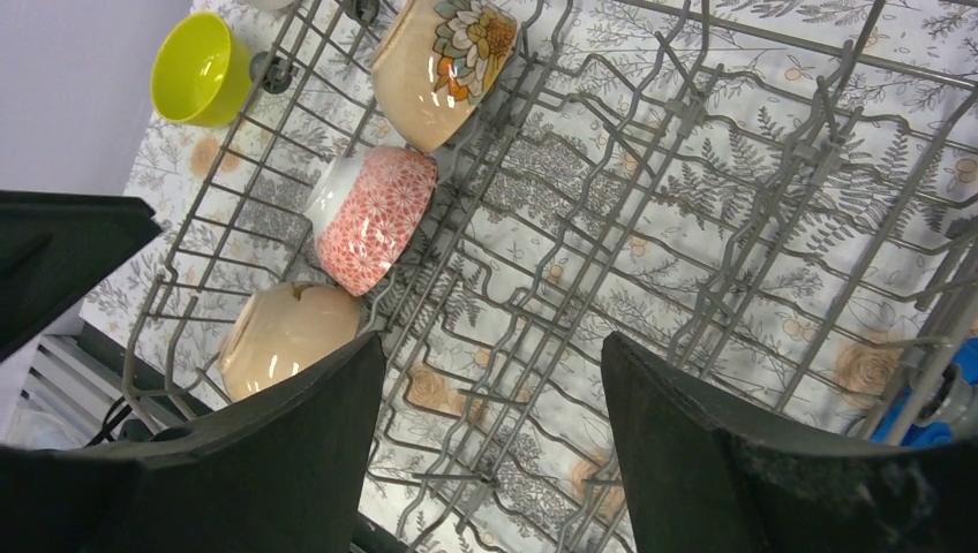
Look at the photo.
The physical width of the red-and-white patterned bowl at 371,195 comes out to 2.8 in.
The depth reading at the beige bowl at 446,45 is 11.8 in.
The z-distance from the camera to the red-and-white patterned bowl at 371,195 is 12.3 in.
